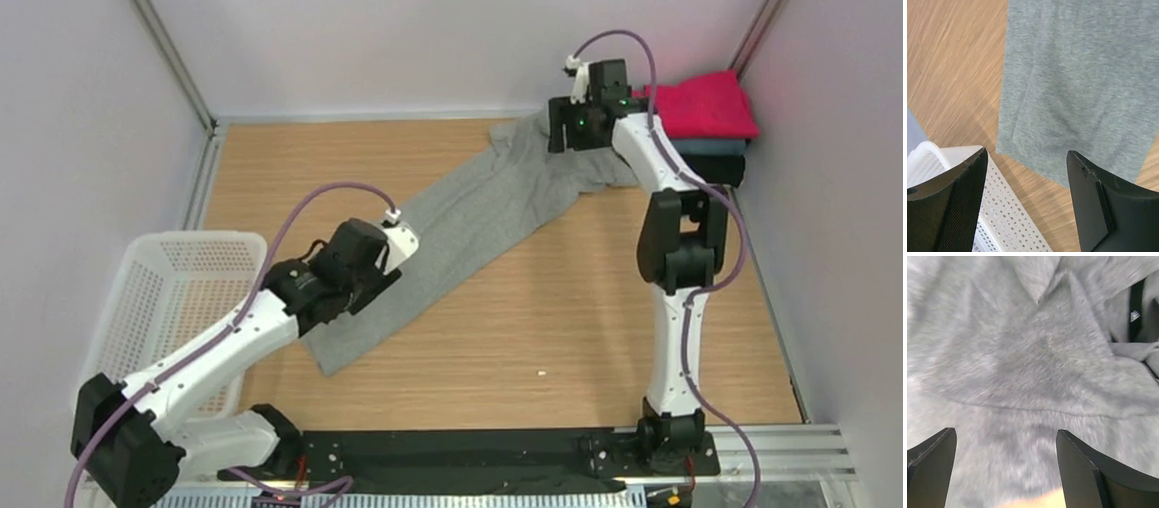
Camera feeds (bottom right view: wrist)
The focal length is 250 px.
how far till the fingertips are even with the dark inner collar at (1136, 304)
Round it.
10 cm.
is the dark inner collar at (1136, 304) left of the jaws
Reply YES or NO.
NO.
